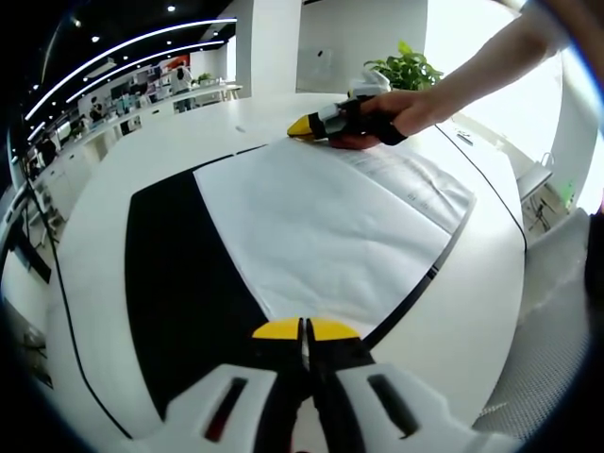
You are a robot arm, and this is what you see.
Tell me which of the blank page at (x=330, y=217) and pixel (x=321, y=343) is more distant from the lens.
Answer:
The blank page at (x=330, y=217)
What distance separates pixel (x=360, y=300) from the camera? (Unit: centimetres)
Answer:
About 13.0 cm
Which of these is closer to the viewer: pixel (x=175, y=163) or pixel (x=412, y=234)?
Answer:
Pixel (x=412, y=234)
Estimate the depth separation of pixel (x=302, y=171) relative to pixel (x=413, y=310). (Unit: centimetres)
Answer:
About 12.3 cm
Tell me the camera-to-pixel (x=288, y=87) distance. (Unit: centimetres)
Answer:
About 241.7 cm
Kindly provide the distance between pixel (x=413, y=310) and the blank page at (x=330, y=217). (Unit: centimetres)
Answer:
About 11.3 cm
